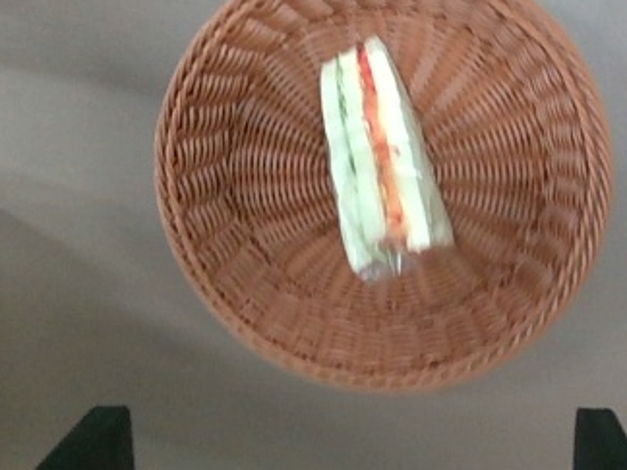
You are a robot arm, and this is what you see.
Check: the basket at pixel x=258, y=287 lies to the left of the end effector?
=> yes
What's the distance to the sandwich at pixel x=382, y=167 from the camera position in mm? No need to be exact.
=> about 430 millimeters
How far is the sandwich at pixel x=382, y=167 displaced vertically from the end effector's aim, in the end effector frame in mm? No need to be exact.
=> 14 millimeters up
What's the approach distance from the fingertips to the basket at pixel x=258, y=287 in mm? No need to be exact.
=> about 356 millimeters
